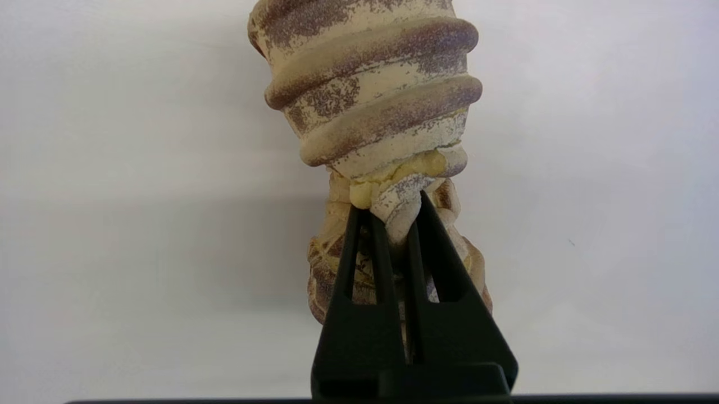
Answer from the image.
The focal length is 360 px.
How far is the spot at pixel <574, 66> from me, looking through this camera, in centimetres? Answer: Around 15.8cm.
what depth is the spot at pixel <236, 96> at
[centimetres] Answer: The depth is 14.6cm.
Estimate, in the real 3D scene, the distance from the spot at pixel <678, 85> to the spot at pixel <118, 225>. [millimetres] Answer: Around 262mm, point to point.
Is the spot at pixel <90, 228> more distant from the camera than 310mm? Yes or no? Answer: no
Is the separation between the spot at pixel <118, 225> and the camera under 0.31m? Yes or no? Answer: yes
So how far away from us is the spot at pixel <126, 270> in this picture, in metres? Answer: I'd estimate 0.165m.
